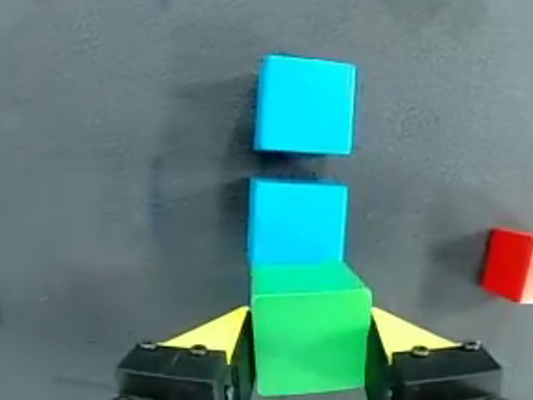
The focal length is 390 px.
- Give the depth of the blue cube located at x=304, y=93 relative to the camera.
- around 12.3 centimeters
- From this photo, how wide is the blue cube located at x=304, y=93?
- around 3.1 centimeters
